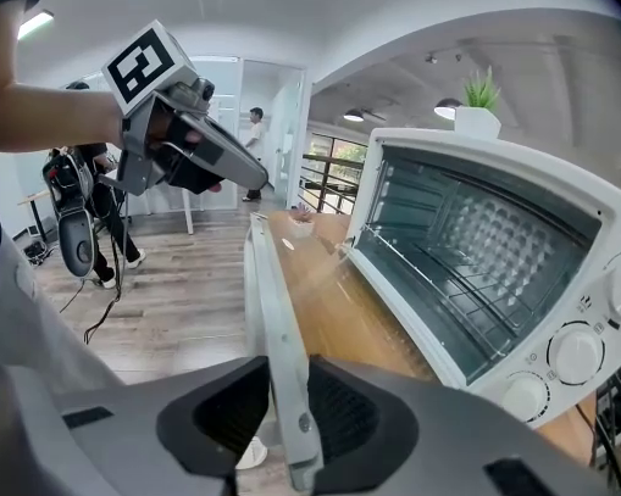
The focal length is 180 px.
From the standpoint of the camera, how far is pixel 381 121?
4367mm

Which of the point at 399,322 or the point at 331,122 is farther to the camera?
the point at 331,122

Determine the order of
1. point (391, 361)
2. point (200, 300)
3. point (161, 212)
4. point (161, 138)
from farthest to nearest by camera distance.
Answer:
point (161, 212)
point (200, 300)
point (391, 361)
point (161, 138)

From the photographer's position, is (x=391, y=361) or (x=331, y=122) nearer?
(x=391, y=361)

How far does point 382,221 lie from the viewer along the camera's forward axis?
38.5cm

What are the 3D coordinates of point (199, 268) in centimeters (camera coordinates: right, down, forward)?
(-93.9, 16.3, 138.9)

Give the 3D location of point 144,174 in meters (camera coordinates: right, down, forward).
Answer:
(-0.159, -0.077, 0.135)

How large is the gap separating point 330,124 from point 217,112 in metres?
3.220

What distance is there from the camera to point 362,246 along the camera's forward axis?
1.301 feet

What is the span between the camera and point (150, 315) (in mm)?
890

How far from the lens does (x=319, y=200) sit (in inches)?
122.27

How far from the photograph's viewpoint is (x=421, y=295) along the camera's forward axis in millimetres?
281

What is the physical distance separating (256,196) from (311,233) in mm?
3229

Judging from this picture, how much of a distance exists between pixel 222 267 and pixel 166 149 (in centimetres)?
148.8

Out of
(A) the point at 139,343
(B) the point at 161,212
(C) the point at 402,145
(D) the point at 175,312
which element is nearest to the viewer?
(C) the point at 402,145

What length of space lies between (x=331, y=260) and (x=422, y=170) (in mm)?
272

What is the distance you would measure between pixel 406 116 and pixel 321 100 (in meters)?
2.216

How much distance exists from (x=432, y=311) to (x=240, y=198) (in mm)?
3584

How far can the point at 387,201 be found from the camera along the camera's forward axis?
36.4 cm

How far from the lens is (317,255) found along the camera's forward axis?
16.34 inches

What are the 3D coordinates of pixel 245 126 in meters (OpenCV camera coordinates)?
(-1.252, -2.527, 3.315)

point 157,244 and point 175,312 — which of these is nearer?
point 175,312

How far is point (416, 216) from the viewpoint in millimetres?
407
